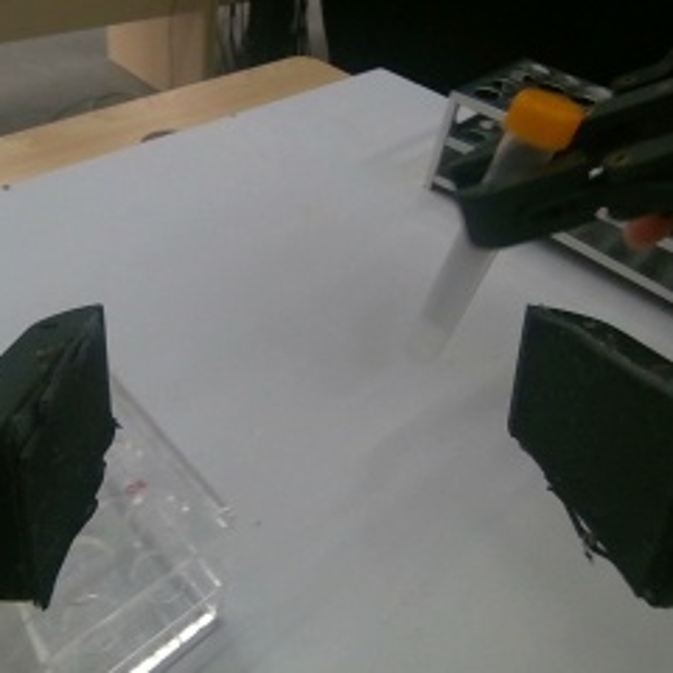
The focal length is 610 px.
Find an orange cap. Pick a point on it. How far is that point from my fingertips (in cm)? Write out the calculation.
Where the fingertips would meet: pixel (303, 347), depth ≈ 11.2 cm
Orange cap: pixel (545, 116), depth ≈ 18.8 cm
Ahead = object depth - fingertip depth = 18.8 - 11.2 = 7.6 cm
Right of the fingertips ≈ 8.2 cm
Down from the fingertips ≈ -7.0 cm
Total distance = sqrt(ahead^2 + right^2 + down^2) = sqrt(7.6^2 + 8.2^2 + (-7.0)^2) = 13.2 cm
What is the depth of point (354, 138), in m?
0.495
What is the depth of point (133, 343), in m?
0.313
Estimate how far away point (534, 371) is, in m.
0.097
